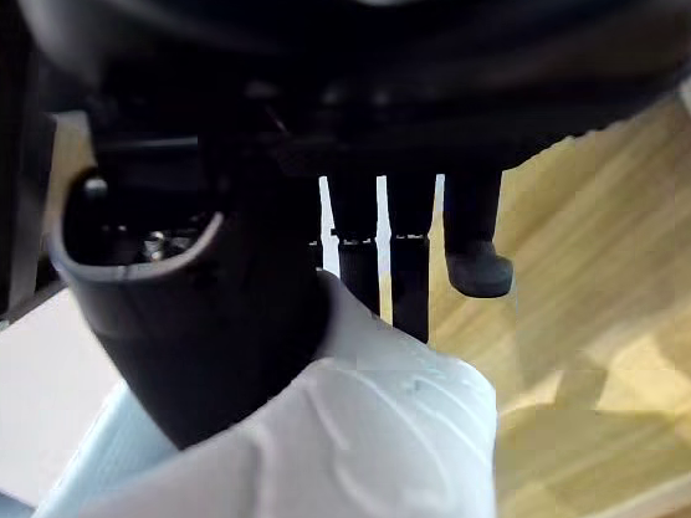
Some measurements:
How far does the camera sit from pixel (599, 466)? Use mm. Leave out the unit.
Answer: 142
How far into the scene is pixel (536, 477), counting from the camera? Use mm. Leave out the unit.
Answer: 164
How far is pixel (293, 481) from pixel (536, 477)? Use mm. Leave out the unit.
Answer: 167
